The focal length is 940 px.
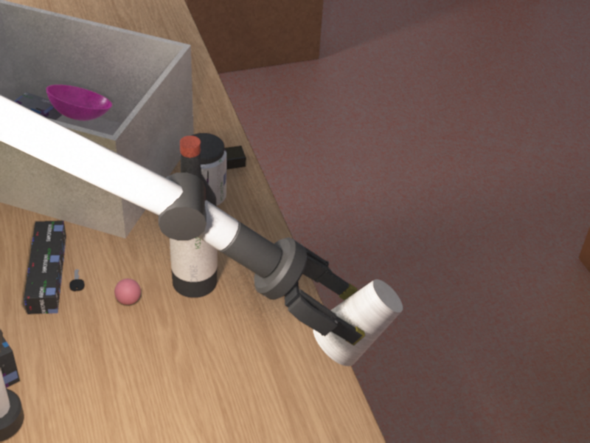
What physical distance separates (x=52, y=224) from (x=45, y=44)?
0.406 m

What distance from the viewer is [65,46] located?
1812 millimetres

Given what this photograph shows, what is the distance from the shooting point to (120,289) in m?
1.526

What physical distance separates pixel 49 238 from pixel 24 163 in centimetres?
14.0

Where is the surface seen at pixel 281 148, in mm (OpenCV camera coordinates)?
(-46, -247, 3205)

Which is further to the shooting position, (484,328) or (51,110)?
(484,328)

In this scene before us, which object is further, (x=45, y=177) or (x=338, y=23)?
(x=338, y=23)

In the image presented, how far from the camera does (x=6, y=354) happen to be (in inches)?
54.20

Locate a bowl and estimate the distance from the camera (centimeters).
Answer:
(77, 99), 177.5 centimeters

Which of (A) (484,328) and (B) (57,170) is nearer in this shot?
(B) (57,170)

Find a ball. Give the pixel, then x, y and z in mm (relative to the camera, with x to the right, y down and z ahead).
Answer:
[127, 291], at (-270, 112, 1524)

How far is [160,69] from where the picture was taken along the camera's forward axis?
1.771 metres

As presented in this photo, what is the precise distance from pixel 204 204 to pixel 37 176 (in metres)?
0.588

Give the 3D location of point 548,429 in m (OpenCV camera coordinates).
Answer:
(0.653, 0.535, 2.433)

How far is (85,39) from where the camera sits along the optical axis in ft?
5.852

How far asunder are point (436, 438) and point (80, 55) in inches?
51.13

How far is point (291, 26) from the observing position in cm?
346.2

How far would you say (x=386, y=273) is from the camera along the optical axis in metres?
2.806

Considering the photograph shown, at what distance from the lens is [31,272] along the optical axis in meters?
1.541
